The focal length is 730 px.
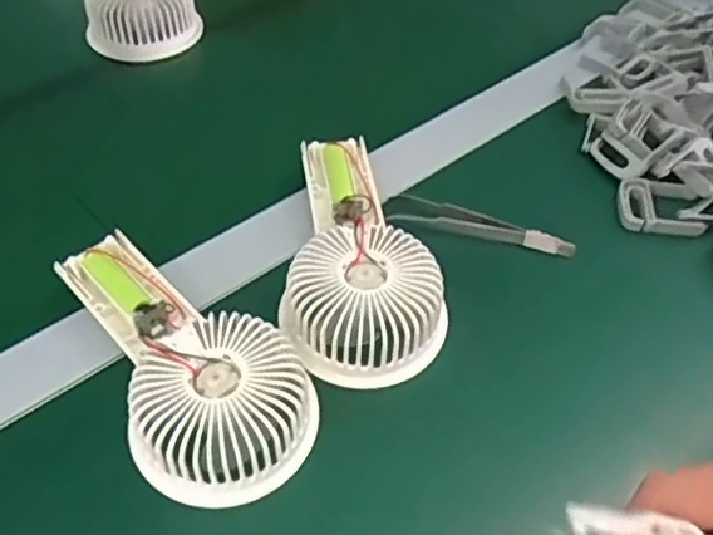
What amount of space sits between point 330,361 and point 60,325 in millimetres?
140

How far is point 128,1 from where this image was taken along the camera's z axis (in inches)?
21.92

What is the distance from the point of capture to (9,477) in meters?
0.33

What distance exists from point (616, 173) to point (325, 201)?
0.636 ft

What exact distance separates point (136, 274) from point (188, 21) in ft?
0.93

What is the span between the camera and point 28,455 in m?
0.33

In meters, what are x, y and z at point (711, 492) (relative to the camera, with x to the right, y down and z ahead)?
(0.122, 0.077, 0.249)

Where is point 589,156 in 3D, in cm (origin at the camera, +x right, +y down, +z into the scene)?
(15.6, -7.4, 48.6)

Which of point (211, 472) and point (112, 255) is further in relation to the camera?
point (112, 255)

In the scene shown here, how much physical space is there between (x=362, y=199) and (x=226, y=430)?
15.9 centimetres

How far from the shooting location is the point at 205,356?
0.33 metres

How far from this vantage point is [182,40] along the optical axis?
57.7 centimetres

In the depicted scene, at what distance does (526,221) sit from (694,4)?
329mm

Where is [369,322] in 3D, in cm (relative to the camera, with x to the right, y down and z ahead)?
(0.6, 2.7, 35.7)

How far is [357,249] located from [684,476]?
0.614ft

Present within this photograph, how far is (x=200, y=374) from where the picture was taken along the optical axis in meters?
0.33

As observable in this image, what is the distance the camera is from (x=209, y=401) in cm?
32.0

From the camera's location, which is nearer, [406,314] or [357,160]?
[406,314]

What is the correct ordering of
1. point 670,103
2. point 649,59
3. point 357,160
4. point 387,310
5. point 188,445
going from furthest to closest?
point 649,59
point 670,103
point 357,160
point 387,310
point 188,445

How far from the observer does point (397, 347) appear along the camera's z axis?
367 millimetres

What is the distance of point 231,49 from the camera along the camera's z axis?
726 millimetres

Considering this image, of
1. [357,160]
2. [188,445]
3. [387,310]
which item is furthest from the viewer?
[357,160]
